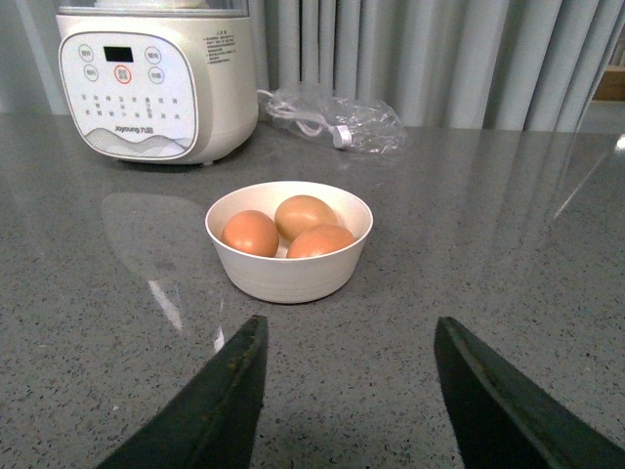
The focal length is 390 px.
Query: In this picture, how far from the camera is the white bowl @ (276, 278), in inches?
Result: 9.5 inches from the camera.
Query: Teleop here, how wide is the white bowl @ (276, 278) so I can set the jaws, in inches?
Result: Something like 3.7 inches.
Query: Depth of the top egg @ (300, 212) from the viewer, in inches?
Result: It's 11.6 inches away.
Query: How long would a straight line from the white bowl @ (276, 278) to the top egg @ (300, 212) be, in inches?
Result: Roughly 2.8 inches in a straight line.
